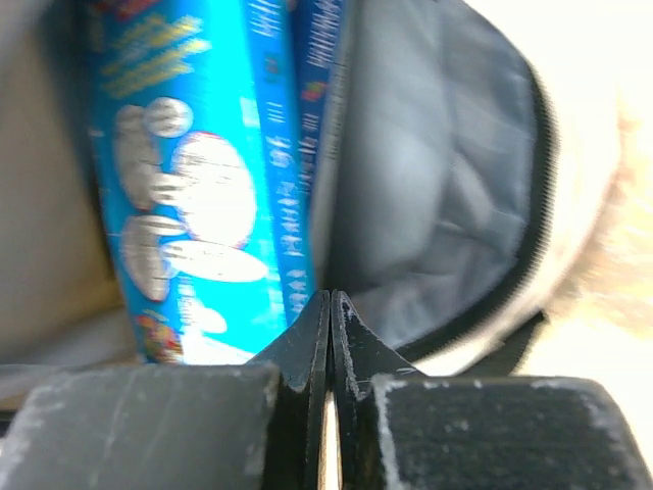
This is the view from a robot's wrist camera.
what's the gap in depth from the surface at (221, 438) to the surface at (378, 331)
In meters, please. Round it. ~0.16 m
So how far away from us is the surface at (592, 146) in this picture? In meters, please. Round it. ~0.15 m
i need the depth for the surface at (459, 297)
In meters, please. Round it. ~0.17 m
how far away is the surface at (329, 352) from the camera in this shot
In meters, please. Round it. ~0.09 m
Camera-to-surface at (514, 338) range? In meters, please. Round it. ~0.18 m
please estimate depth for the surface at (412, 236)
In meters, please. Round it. ~0.19 m
